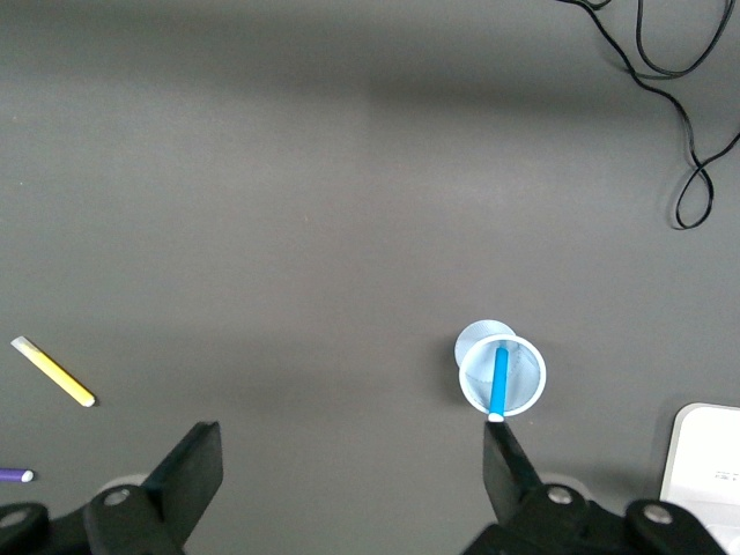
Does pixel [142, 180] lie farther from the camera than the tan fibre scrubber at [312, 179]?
not in frame
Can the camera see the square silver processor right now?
no
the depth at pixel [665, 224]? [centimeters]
53.9 cm
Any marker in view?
yes
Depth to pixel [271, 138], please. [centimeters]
55.4 cm
